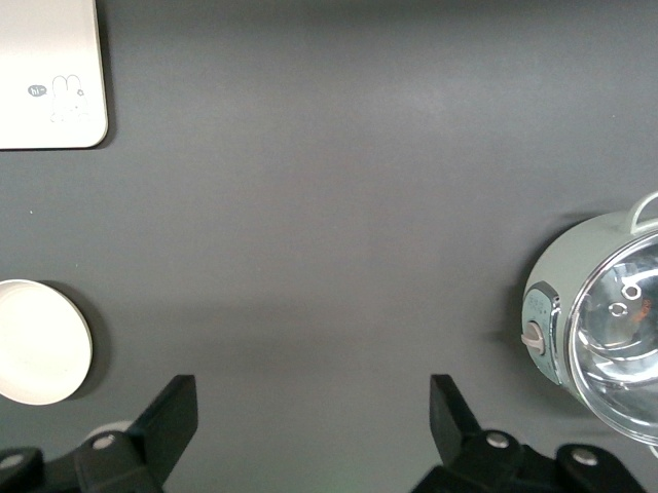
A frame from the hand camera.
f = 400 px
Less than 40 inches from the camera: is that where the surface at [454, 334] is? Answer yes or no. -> yes
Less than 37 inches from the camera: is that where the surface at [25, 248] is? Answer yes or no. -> yes
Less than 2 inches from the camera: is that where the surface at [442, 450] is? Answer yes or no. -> no
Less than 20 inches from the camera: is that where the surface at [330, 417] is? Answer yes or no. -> no
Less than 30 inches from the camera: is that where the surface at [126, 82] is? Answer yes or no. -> yes
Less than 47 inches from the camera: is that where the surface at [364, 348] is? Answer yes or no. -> yes
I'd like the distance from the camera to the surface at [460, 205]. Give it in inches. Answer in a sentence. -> From the viewpoint of this photo, the surface at [460, 205] is 21.1 inches away.
